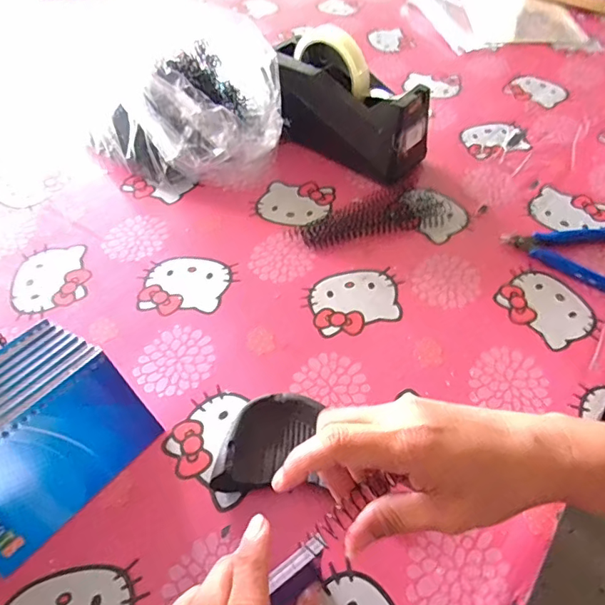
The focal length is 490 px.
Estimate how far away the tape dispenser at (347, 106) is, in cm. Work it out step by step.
Opposite edges: (277, 62), (427, 134)
Physical span: about 18.9 cm
Apparent span = sqrt((427 - 277)^2 + (134 - 62)^2) = 166 px
Distance = focal length * physical span / apparent span = 490 * 18.9 / 166 = 55.8 cm
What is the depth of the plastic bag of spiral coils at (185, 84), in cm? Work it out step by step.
Opposite edges: (90, 127), (282, 127)
Physical span: about 21.4 cm
Apparent span = 282 - 90 = 192 px
Distance = focal length * physical span / apparent span = 490 * 21.4 / 192 = 54.6 cm
